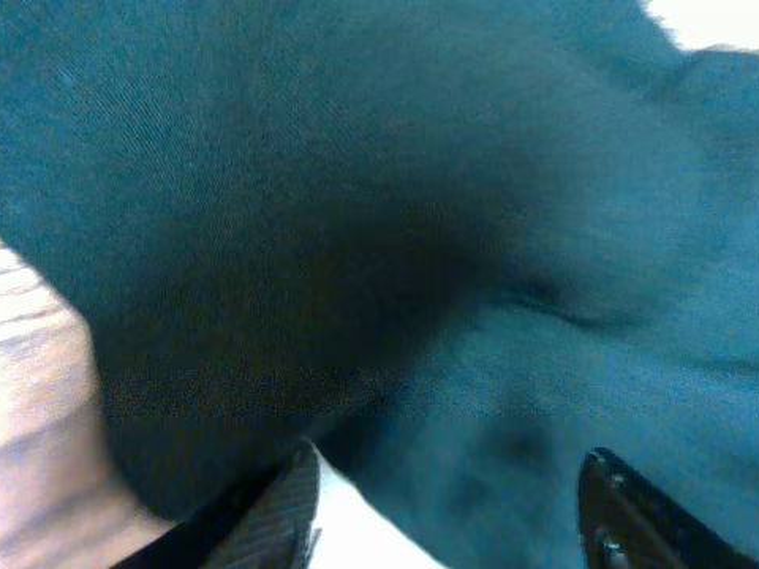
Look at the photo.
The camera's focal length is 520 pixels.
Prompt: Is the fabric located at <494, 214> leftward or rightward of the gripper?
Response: right

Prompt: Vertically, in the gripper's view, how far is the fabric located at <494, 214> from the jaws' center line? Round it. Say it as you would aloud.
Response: up: three centimetres

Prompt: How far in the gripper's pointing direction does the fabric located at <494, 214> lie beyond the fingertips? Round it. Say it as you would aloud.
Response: five centimetres

